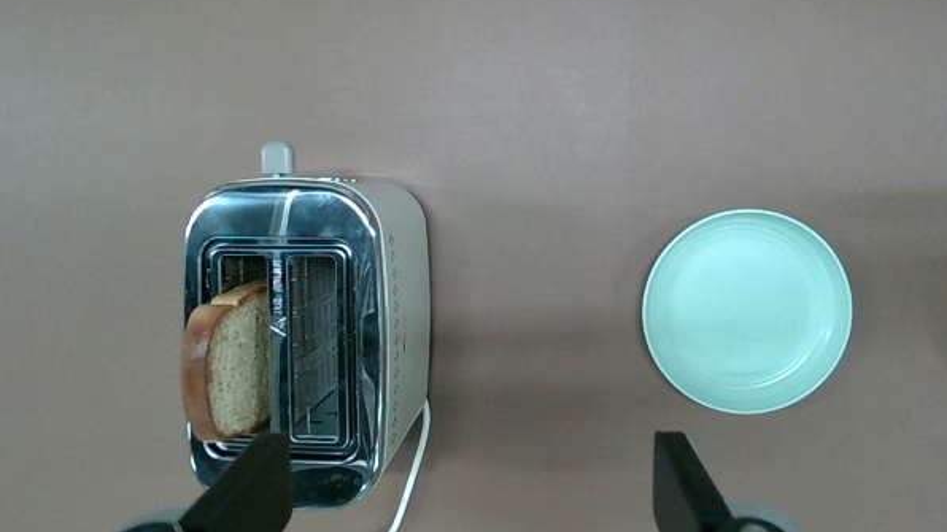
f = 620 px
From the camera's point of view, which way should the gripper move to reach the toaster, right or left?
left
If the toaster were slid right in the camera's view with the gripper held still, would the two get closer?
yes
